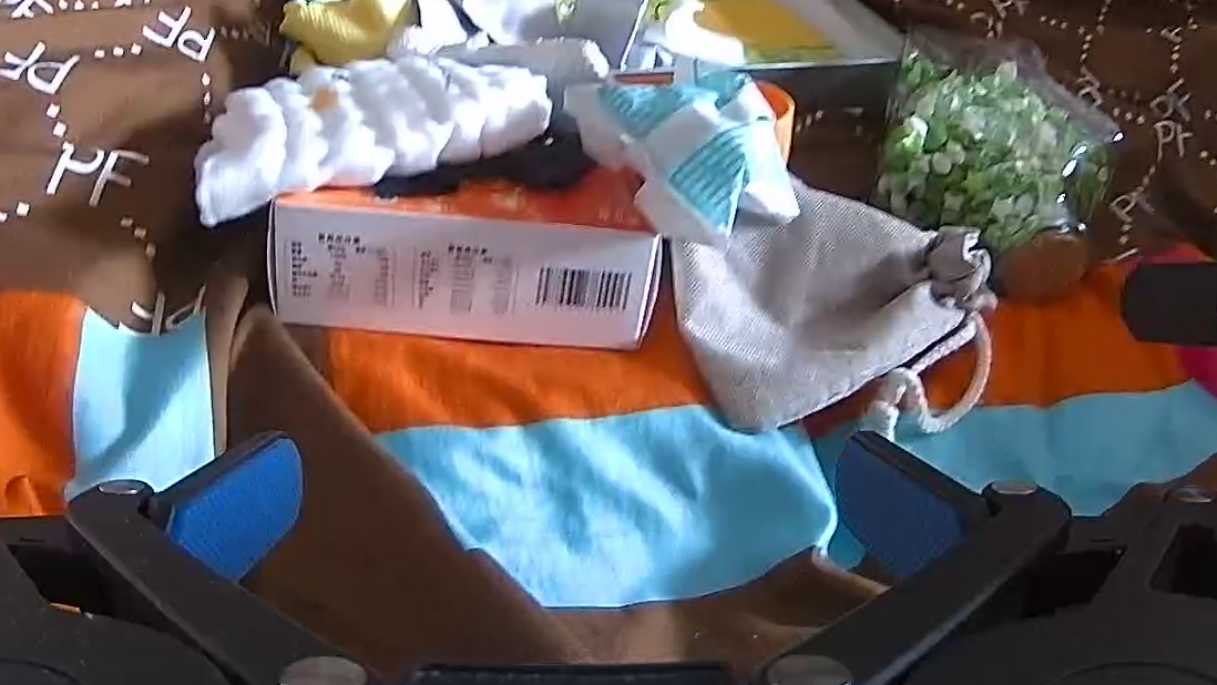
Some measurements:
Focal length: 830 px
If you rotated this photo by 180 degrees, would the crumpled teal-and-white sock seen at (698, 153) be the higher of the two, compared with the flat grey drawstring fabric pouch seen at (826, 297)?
no
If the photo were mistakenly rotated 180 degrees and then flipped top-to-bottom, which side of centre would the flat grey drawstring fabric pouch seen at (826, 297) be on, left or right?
left
